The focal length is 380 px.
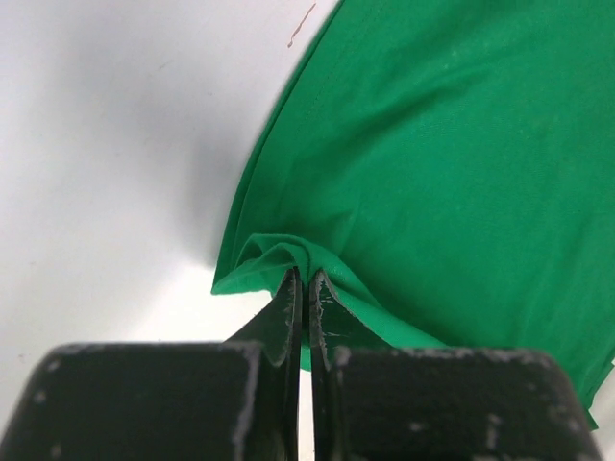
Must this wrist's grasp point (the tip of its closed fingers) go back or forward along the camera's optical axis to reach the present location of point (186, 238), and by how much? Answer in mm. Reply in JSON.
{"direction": "forward", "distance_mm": 55}

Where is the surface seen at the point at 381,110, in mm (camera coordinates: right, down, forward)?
(41, -72, 219)

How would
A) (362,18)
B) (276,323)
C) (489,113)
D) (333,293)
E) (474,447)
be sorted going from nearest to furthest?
(474,447) → (276,323) → (333,293) → (362,18) → (489,113)

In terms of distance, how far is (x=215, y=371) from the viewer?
33 millimetres

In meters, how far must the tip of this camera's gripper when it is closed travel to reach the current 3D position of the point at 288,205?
0.078

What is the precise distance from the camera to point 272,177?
20.8 centimetres

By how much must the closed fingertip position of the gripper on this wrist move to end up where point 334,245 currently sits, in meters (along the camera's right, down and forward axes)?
(0.017, -0.010, 0.086)

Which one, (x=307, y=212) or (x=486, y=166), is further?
(x=486, y=166)

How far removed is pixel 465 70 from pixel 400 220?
10.1 cm

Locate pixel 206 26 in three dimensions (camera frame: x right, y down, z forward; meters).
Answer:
(-0.049, -0.096, 0.173)

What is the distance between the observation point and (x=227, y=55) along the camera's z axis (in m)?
0.181

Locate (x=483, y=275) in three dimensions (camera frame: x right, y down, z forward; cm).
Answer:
(14.3, 3.4, 30.9)

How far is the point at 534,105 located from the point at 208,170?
0.229 m

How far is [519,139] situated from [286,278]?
22.7 centimetres

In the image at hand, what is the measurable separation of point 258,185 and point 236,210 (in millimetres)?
18

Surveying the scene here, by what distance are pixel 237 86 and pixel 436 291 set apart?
0.682 feet

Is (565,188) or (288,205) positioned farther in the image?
(565,188)

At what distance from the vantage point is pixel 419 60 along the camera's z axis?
215 millimetres

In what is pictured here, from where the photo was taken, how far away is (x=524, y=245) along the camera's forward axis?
31.5 cm

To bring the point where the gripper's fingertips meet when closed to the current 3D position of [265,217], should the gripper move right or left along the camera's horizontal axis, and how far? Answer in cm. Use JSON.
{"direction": "left", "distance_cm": 2.4}

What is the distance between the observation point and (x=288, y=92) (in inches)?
7.82

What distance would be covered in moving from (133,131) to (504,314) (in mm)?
330

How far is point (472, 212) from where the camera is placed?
277 mm

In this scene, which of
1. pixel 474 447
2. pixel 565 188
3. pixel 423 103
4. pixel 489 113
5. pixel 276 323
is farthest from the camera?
pixel 565 188

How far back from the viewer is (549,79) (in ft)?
0.841

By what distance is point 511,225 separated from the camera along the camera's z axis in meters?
0.300

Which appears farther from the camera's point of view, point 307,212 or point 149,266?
point 307,212
